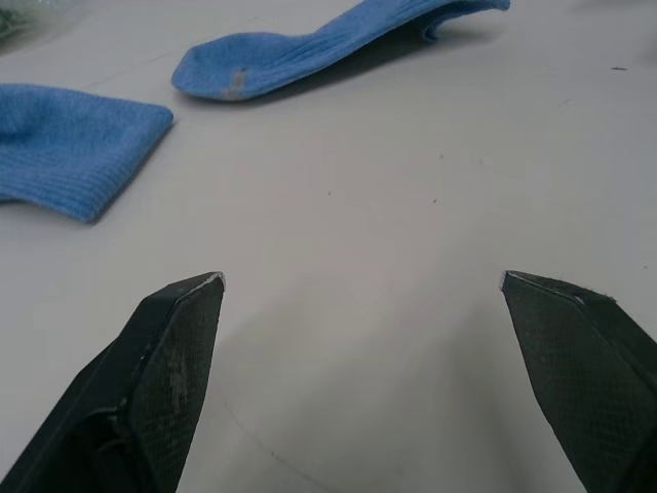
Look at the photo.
quick q: pixel column 323, row 446 under 180 mm from the cam?
Answer:
yes
Which one is more distant from the lens: pixel column 325, row 83 or pixel column 329, row 308?
Answer:
pixel column 325, row 83
Say the depth of pixel column 429, row 348. Report lengths in millimetres.
Answer:
125 mm
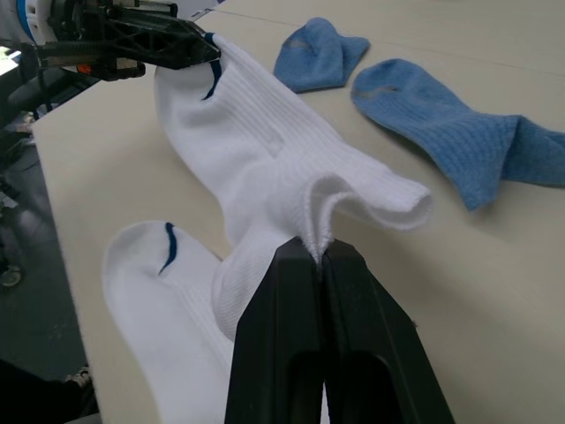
quick q: pixel column 128, row 380 under 500 mm from the cam?
Answer:
yes
Which one is more distant from the lens: pixel column 261, row 223 or pixel column 284, row 158?
Answer:
pixel column 284, row 158
Say the depth of pixel column 146, row 294. Report lengths in millimetres.
Answer:
241 mm
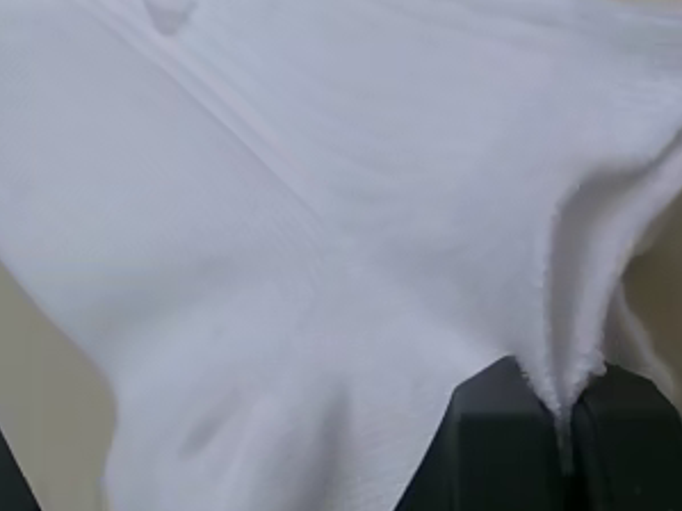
quick q: pixel column 359, row 76 under 300 mm from the cam?
Answer:
yes
Which one is more distant from the lens: pixel column 297, row 199 or pixel column 432, row 322?
Answer:
pixel column 297, row 199
Say the depth of pixel column 429, row 5. Report lengths in millimetres.
Answer:
137 mm
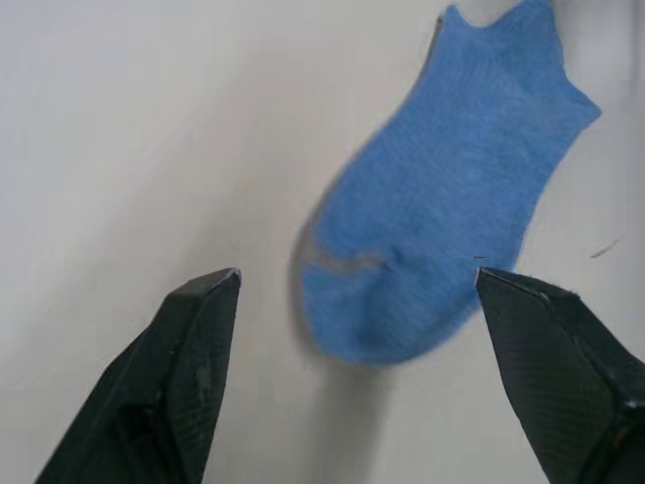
quick q: pixel column 585, row 393 under 100 mm from the cam?
Answer:
yes
Which one is more distant from the lens: pixel column 401, row 368 or pixel column 599, row 344?
Answer:
pixel column 401, row 368
Say the depth of pixel column 218, row 234. Report lengths in millimetres.
Answer:
145 mm
